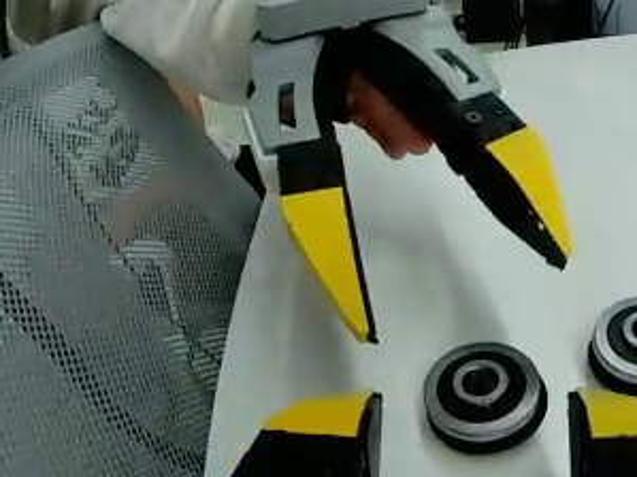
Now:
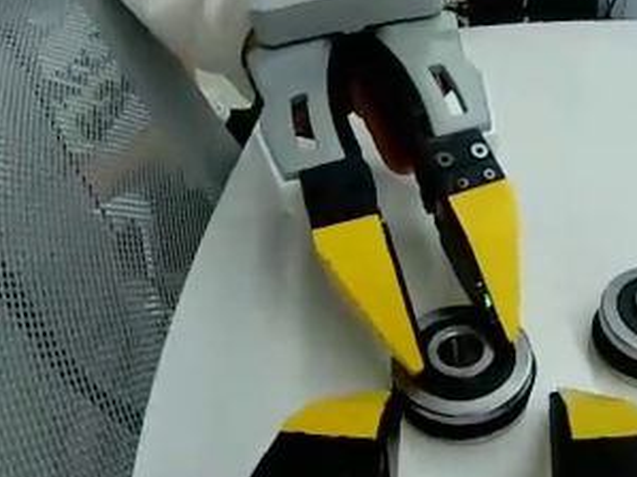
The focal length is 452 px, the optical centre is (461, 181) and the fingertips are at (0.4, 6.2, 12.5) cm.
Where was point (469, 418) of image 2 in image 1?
[488, 436]
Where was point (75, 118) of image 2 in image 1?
[89, 165]
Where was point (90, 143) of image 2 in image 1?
[106, 189]
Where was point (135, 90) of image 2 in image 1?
[146, 139]
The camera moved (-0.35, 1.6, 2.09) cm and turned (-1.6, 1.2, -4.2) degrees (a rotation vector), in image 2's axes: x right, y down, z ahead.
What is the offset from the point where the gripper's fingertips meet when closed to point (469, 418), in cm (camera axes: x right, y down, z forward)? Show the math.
Same point in image 1: (488, 436)
Lens distortion: too large to triangulate
Depth: about 10.8 cm
Right of the camera: about 0.2 cm
Down from the camera: about 6.3 cm
Offset = (right, down, depth) - fingertips = (0.2, 6.3, 10.8) - (0.4, 6.2, 12.5) = (-0.2, 0.1, -1.7) cm
Between the fingers? yes
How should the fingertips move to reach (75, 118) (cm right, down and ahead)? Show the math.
Same point in image 1: (89, 165)
Lens distortion: too large to triangulate
Depth: about 17.3 cm
Right of the camera: about -20.5 cm
Down from the camera: about -3.4 cm
Offset = (right, down, depth) - fingertips = (-20.5, -3.4, 17.3) - (0.4, 6.2, 12.5) = (-20.9, -9.6, 4.8) cm
Between the fingers? no
